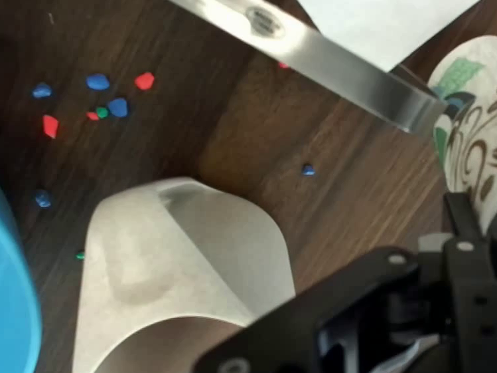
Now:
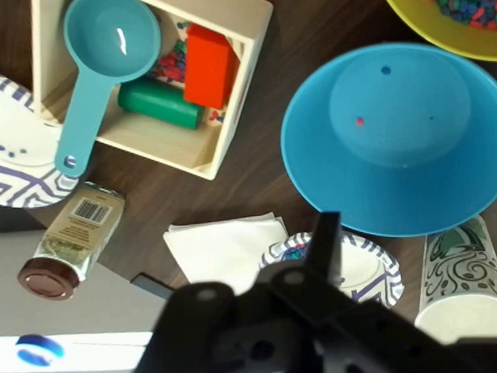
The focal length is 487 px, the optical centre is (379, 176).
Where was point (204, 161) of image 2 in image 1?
out of view
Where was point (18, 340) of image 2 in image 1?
out of view
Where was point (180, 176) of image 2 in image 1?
out of view
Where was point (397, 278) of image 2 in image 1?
out of view
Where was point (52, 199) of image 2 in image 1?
out of view
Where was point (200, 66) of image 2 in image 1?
out of view
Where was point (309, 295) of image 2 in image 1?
on the gripper
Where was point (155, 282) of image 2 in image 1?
out of view
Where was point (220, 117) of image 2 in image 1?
out of view
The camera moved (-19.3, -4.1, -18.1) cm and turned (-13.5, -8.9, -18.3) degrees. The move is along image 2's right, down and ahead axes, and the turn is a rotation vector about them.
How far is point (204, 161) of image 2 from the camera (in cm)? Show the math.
Same point in image 1: out of view, so can't triangulate
Depth by eye ≈ 38.2 cm
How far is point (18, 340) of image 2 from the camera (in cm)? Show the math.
Same point in image 1: out of view, so can't triangulate
Depth by eye ≈ 101.2 cm
